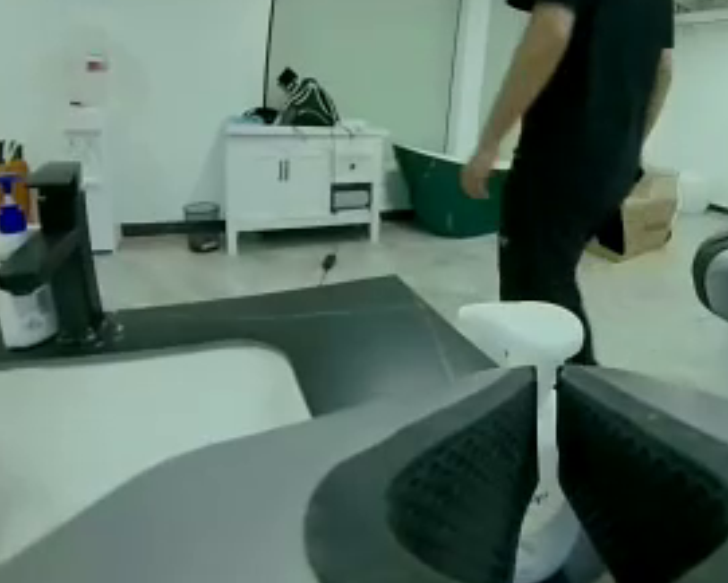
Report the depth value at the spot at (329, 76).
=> 3.11 metres
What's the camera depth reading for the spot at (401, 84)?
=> 3.29 metres
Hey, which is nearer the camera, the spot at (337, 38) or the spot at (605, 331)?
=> the spot at (605, 331)
